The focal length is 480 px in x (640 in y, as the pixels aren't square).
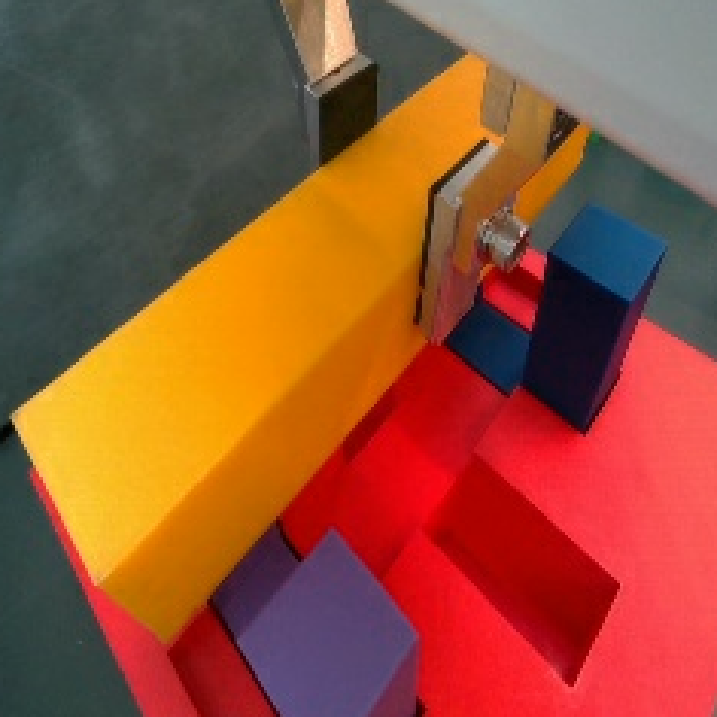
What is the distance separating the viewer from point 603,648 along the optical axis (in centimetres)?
15.3

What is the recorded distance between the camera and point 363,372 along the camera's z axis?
4.89 inches

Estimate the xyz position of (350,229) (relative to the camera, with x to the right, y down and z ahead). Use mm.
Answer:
(-2, -25, 123)

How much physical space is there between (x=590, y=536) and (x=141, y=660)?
0.161m

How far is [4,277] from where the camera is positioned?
28.3cm

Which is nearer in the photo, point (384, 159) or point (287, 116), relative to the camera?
point (384, 159)

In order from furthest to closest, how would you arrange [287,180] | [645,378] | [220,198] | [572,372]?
[287,180] > [220,198] > [645,378] > [572,372]

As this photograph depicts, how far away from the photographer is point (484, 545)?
214 mm

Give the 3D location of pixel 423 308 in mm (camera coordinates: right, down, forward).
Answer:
(17, -10, 126)

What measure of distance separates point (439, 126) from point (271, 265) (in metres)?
0.064

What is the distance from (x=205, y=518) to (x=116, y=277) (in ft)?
0.851

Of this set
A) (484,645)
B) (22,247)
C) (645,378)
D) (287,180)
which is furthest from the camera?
(287,180)

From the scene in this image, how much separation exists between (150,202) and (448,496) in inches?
9.93

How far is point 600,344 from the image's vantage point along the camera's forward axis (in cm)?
16.8

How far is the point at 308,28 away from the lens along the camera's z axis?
120 millimetres

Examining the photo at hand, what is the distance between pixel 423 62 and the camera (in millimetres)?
447

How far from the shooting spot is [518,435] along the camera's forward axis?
19.5 centimetres

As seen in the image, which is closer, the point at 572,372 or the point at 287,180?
the point at 572,372

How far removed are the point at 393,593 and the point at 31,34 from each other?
0.331m

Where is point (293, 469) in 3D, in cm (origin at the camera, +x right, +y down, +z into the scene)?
(-1.6, 2.1, 11.9)

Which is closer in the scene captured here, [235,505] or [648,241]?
[235,505]

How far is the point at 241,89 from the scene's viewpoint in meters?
0.359

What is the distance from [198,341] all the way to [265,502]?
0.033 metres
